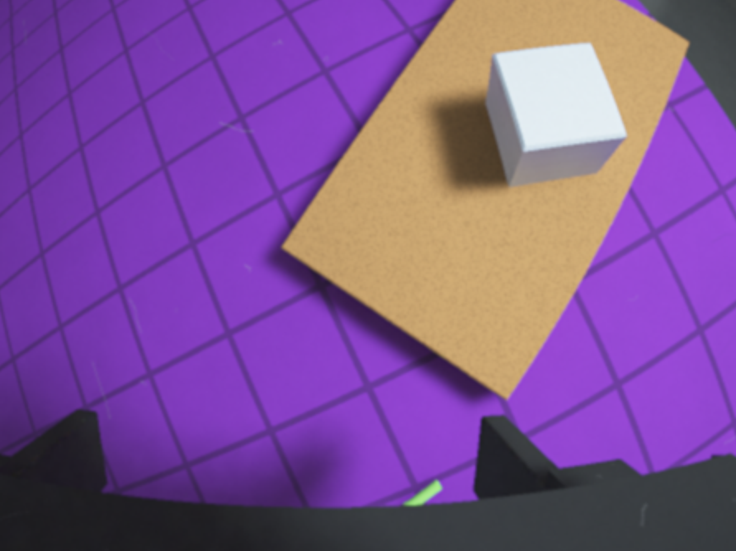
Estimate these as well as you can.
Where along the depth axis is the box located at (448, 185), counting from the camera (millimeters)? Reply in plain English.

The box located at (448, 185) sits 203 millimeters from the camera.

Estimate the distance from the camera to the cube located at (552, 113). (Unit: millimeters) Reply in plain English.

The estimated depth of the cube located at (552, 113) from the camera is 159 millimeters.

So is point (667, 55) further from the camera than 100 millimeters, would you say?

Yes

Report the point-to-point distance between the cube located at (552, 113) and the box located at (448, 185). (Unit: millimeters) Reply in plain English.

The segment joining the cube located at (552, 113) and the box located at (448, 185) has a length of 59 millimeters.

